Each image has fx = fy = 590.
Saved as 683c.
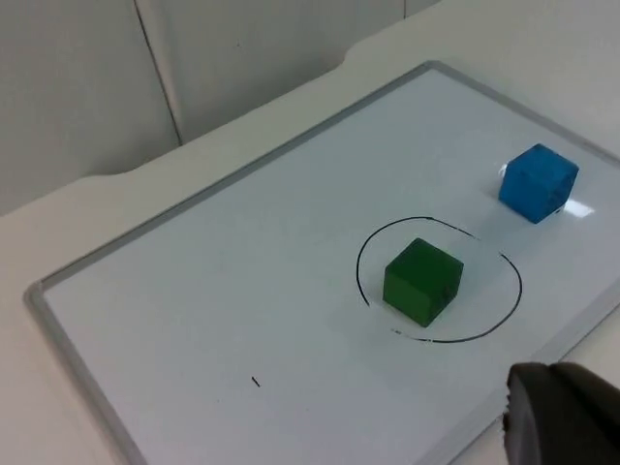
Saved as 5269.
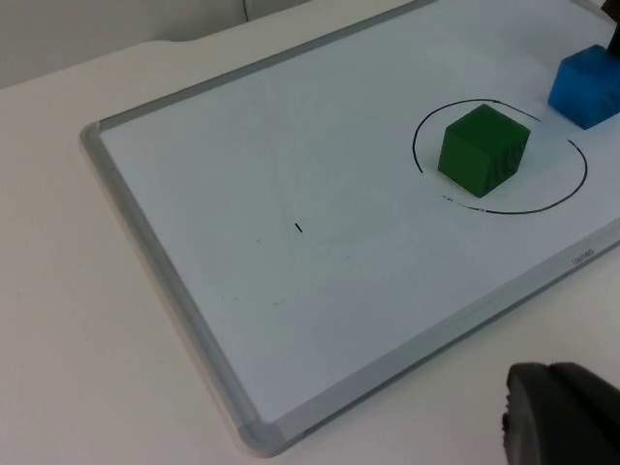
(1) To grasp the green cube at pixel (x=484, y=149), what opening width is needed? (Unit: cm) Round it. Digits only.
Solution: 7
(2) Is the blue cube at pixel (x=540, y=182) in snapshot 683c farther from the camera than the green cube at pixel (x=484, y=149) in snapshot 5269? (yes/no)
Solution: yes
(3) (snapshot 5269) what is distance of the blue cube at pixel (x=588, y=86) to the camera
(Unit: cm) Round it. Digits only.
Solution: 54
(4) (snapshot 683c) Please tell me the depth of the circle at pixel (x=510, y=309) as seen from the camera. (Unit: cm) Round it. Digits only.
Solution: 54
